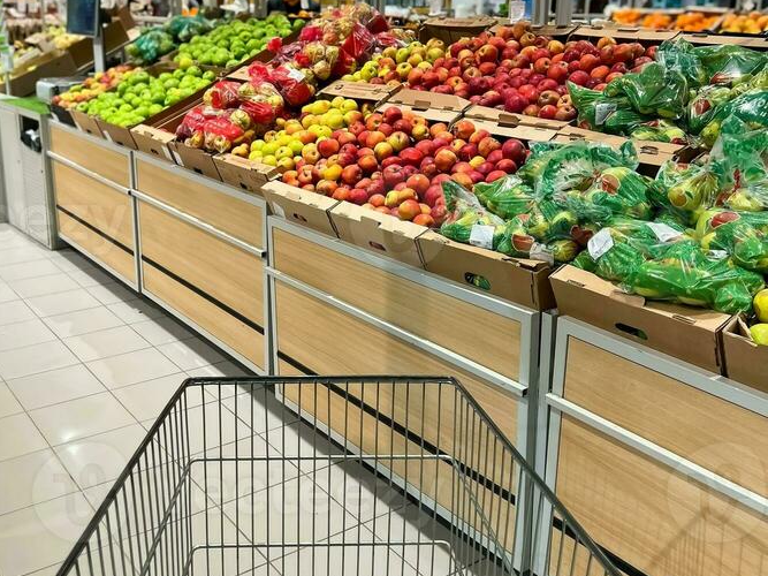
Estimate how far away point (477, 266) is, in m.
2.35
